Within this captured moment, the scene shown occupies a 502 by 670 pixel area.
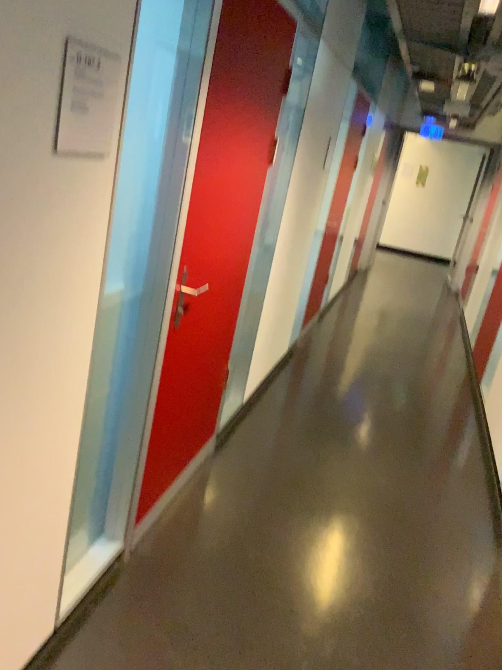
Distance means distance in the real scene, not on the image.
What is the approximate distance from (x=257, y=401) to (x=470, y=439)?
1407 millimetres

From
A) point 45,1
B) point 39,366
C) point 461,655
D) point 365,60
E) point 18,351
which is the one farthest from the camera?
point 365,60

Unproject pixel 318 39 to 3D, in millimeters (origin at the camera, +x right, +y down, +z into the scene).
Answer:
(384, -1668, 3487)

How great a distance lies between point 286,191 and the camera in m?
3.40

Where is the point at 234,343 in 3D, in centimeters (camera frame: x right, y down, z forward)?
(-9, 4, 324)

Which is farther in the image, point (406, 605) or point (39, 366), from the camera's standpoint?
point (406, 605)

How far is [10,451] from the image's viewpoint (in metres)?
1.37

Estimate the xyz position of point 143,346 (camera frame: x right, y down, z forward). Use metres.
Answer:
(-0.36, 0.04, 2.10)

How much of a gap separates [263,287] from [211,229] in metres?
1.11

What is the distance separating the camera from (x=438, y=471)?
3593 mm

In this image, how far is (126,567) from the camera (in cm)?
235

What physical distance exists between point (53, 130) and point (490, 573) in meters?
2.60

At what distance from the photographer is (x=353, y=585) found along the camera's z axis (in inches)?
98.7

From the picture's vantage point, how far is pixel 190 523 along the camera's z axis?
105 inches

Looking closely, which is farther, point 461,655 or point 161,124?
point 461,655

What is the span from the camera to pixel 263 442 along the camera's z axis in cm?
354

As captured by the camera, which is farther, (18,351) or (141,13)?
(141,13)

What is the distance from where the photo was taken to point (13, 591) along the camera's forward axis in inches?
62.1

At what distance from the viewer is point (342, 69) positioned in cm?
412

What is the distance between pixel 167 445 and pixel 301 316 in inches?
101

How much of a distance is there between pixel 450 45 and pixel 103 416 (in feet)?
9.80

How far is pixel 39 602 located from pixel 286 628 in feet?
2.93

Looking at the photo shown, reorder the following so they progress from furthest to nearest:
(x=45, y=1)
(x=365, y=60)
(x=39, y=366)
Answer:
(x=365, y=60) → (x=39, y=366) → (x=45, y=1)
